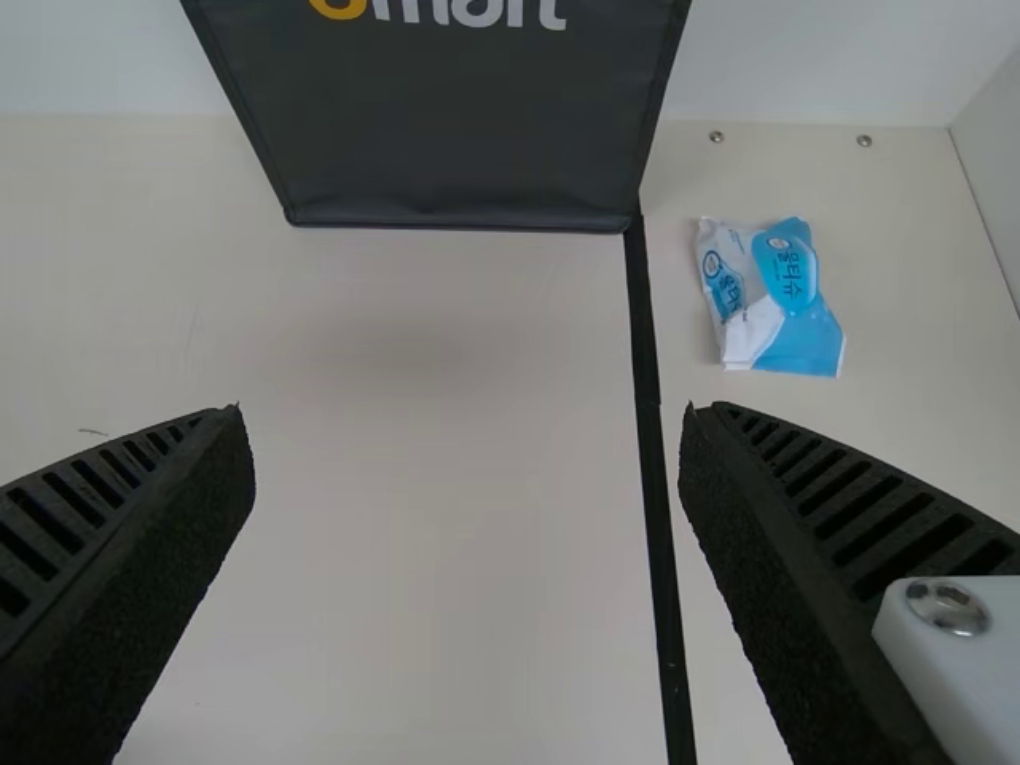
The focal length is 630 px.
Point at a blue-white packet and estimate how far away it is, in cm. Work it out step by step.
Pixel: (773, 322)
Edges: (711, 313), (819, 284)
Apparent span = sqrt((819 - 711)^2 + (313 - 284)^2) = 112 px
True span: about 7.9 cm
Depth = focal length * true span / apparent span = 630 * 7.9 / 112 = 44.4 cm
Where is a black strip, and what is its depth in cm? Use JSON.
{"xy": [678, 721], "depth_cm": 38.2}
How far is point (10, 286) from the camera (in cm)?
51.1
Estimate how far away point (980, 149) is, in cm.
55.6
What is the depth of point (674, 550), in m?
0.426
